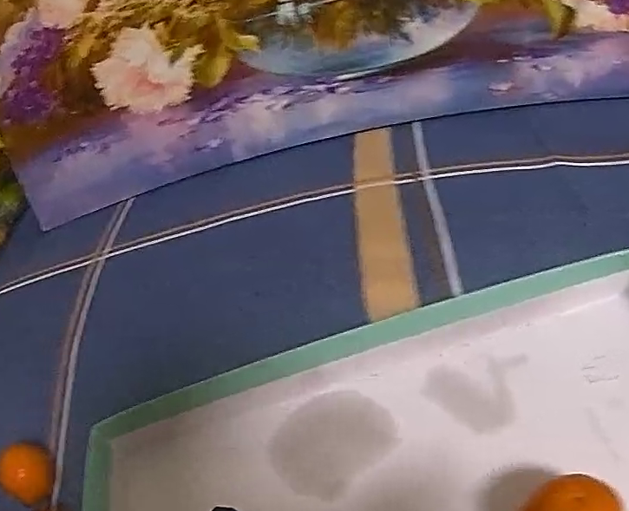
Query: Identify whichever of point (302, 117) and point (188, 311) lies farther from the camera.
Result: point (302, 117)
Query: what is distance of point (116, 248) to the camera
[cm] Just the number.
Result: 38.6
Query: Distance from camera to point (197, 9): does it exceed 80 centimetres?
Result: no
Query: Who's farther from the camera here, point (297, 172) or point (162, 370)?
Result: point (297, 172)
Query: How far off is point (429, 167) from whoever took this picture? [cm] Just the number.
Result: 34.1
